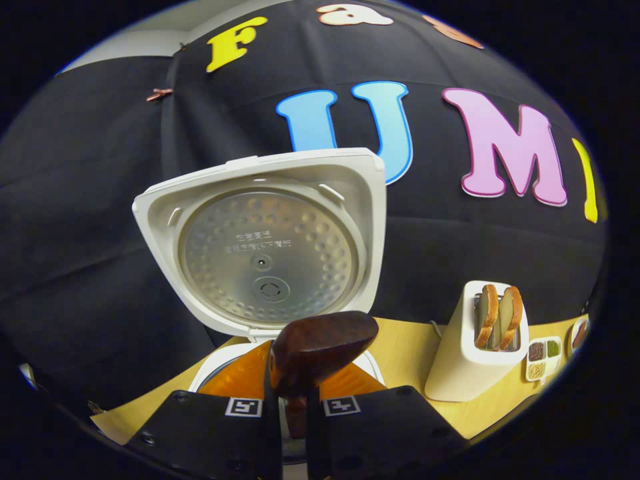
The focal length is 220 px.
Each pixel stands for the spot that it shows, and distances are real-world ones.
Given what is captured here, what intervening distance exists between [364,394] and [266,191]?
179 mm

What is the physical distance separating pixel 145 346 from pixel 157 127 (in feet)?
3.313

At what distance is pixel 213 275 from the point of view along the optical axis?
22.1cm

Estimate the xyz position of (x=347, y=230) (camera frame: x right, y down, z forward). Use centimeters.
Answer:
(2.6, -1.0, 20.1)

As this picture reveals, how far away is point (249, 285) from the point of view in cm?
23.2

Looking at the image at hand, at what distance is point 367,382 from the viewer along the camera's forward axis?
0.081 meters

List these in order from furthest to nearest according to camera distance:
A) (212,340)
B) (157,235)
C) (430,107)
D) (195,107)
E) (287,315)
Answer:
(212,340) > (195,107) > (430,107) > (287,315) > (157,235)

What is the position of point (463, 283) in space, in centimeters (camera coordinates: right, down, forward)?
(37.4, 11.8, 44.8)

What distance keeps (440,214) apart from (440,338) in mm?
319

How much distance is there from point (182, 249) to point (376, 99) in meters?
0.502

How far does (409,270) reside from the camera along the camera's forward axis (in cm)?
49.3

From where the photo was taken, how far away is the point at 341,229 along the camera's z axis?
0.663 ft

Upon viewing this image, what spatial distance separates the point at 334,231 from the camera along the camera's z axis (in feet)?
0.666

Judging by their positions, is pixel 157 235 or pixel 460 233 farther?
pixel 460 233

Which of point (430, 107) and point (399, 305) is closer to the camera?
point (430, 107)

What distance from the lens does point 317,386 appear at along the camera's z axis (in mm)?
77

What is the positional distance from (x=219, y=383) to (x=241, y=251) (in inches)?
6.13

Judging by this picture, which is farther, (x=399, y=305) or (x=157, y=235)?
(x=399, y=305)

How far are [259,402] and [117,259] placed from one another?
954 mm

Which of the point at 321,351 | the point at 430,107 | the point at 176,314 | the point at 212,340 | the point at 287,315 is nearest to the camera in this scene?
the point at 321,351

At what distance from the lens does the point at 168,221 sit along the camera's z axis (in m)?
0.177

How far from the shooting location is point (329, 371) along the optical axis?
0.228ft

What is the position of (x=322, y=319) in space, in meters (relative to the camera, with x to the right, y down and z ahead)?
(0.002, 0.033, 0.074)
